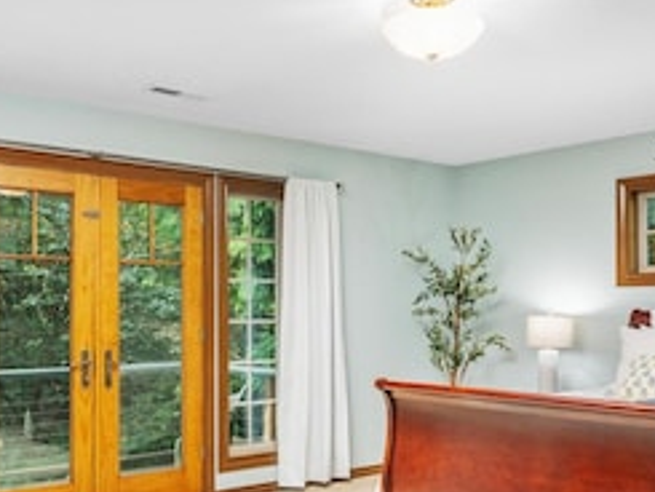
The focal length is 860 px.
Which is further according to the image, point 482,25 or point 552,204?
point 552,204

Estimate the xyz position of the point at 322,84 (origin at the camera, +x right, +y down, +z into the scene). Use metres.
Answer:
(-0.04, -0.81, 4.48)

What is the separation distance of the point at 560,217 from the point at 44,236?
11.7 ft

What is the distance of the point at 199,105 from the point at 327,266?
154 centimetres

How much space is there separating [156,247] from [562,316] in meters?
2.78

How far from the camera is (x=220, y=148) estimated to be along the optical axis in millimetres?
5480

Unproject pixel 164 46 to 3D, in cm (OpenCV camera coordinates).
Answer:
(-73, -87, 382)

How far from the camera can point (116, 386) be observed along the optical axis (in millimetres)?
4879

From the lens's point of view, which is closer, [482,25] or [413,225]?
[482,25]

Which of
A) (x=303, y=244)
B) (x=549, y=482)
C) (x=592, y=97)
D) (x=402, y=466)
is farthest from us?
(x=303, y=244)

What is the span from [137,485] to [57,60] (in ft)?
8.13

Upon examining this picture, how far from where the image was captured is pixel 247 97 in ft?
15.6

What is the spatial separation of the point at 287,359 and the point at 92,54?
2.54 m

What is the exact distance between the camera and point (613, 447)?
3.17 m

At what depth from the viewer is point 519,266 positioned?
6.41 metres

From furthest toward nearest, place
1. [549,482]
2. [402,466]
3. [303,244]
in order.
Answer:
[303,244] > [402,466] > [549,482]

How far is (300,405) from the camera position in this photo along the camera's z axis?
18.5 feet

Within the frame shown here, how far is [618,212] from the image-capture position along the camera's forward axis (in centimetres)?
589

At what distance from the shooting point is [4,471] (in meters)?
4.39

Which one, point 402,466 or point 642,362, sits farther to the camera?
point 642,362

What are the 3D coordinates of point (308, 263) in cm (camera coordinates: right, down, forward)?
(-14, 13, 578)

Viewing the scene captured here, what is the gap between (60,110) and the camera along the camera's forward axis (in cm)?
474

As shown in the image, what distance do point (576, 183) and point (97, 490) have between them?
3.81 meters
